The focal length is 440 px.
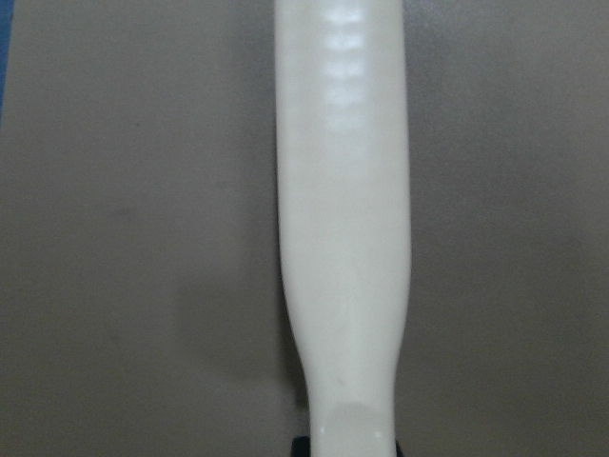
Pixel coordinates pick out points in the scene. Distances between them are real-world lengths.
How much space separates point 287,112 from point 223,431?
0.475ft

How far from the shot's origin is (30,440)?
0.203m

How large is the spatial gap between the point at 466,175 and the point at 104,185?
0.164 meters

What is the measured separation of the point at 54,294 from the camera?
204 millimetres

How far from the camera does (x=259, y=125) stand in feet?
0.651

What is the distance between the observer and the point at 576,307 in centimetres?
18.7

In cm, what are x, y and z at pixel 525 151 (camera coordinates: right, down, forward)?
(9.5, -3.2, 18.9)

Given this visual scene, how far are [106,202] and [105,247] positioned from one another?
0.068 feet

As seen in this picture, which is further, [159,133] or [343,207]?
[159,133]

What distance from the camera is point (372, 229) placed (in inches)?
4.95

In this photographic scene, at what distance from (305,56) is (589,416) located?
18.5 centimetres

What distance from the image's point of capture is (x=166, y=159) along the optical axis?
201 mm

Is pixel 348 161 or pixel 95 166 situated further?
pixel 95 166

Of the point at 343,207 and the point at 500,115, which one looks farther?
the point at 500,115

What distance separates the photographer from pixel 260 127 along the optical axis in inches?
7.82

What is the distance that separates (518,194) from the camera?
7.45 inches

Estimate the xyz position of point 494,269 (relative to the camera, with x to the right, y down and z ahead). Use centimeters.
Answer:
(8.1, 1.8, 18.9)

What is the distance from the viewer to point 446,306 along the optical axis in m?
0.190

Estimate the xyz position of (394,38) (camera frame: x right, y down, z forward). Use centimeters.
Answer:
(2.7, -5.8, 13.5)

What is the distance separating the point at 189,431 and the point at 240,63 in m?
0.168

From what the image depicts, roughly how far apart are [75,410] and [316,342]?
143 millimetres
